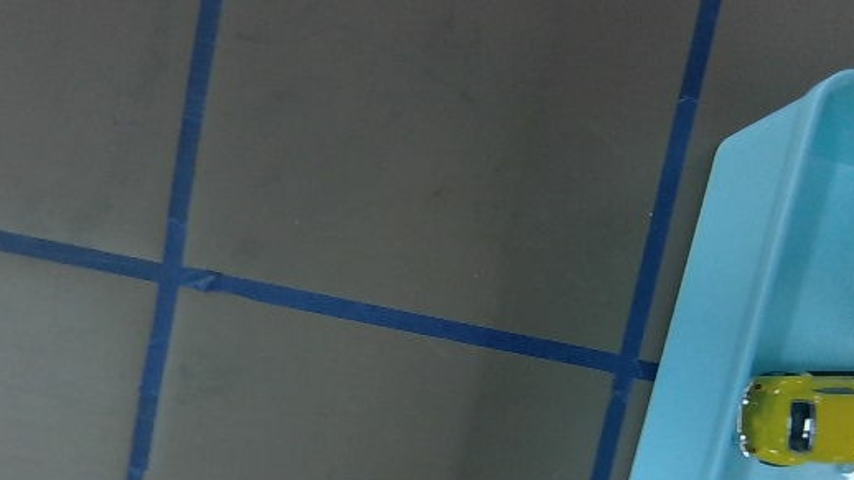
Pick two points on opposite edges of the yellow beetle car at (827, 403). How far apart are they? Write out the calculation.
Physical span ≈ 4.5 cm
Edges: (827, 371), (827, 462)
Span in pixels = 462 − 371 = 91 px
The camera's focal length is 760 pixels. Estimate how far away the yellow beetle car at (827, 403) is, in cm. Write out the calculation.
Distance = focal length × physical span ÷ span in pixels = 760 × 4.5 ÷ 91 = 37.6 cm
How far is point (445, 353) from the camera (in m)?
0.40
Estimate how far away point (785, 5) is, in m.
0.38
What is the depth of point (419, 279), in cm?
39.0
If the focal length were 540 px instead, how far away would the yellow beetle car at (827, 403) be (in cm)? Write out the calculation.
Distance = focal length × physical span ÷ span in pixels = 540 × 4.5 ÷ 91 = 26.7 cm
